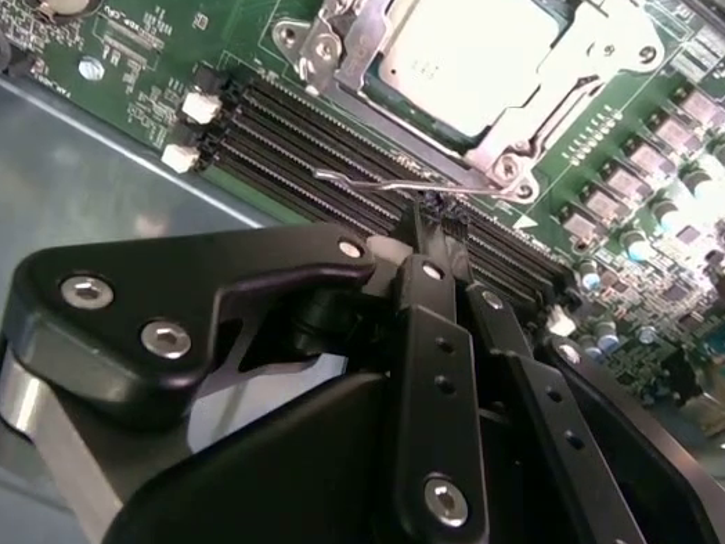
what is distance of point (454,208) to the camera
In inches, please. 8 inches
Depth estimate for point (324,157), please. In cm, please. 19 centimetres
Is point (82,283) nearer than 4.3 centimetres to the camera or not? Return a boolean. false
